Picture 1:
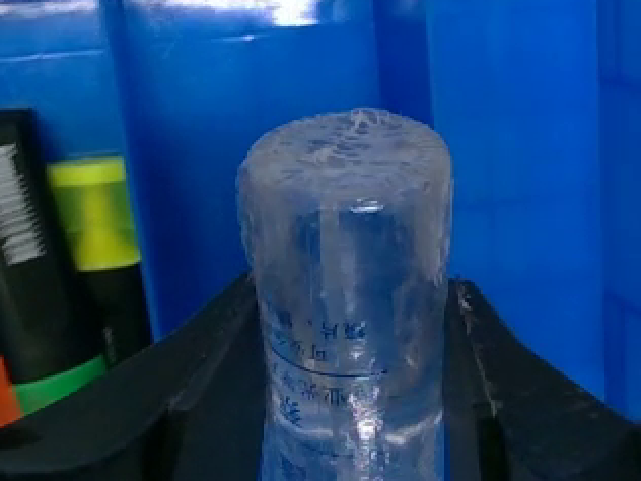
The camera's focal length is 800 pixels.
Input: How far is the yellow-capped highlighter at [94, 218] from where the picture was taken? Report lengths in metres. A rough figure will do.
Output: about 0.24m
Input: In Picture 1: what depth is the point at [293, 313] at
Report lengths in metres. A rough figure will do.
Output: about 0.13m
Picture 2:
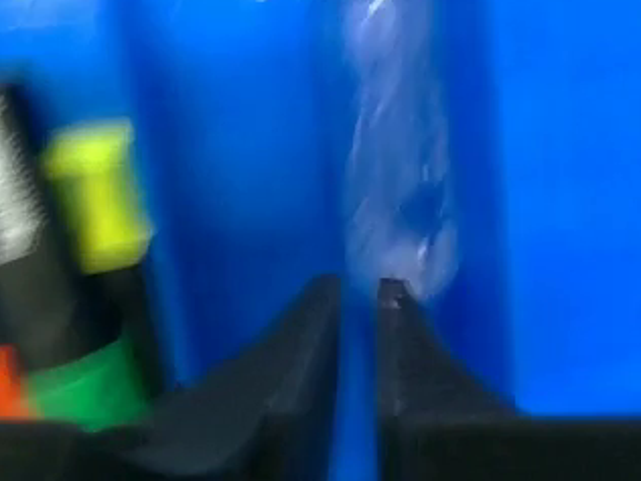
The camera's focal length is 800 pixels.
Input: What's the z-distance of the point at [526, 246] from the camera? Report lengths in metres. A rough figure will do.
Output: about 0.25m
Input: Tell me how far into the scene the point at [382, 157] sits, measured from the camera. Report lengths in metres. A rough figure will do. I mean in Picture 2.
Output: about 0.21m
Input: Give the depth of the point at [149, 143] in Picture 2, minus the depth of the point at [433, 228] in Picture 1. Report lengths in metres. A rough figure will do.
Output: 0.09m
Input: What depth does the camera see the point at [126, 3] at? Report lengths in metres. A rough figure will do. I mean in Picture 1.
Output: about 0.25m
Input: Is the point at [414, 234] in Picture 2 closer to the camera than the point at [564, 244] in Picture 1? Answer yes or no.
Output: yes
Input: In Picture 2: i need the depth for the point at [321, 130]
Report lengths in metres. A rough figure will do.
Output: about 0.23m
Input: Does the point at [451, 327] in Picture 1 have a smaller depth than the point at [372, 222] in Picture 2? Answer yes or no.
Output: yes
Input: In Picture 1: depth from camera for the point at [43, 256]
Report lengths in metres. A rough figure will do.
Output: about 0.24m
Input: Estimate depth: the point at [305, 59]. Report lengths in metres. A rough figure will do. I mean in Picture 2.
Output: about 0.22m
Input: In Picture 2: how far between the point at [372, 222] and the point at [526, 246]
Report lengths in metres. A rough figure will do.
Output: about 0.06m
